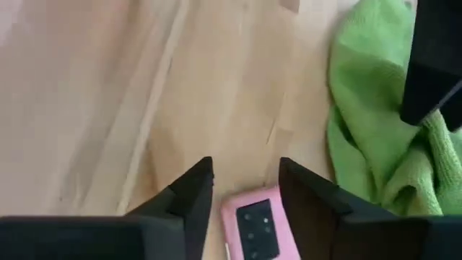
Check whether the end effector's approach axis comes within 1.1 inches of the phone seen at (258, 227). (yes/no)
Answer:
No
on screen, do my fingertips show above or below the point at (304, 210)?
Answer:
Above
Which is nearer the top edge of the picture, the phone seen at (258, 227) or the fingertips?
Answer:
The fingertips
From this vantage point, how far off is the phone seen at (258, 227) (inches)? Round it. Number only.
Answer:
6
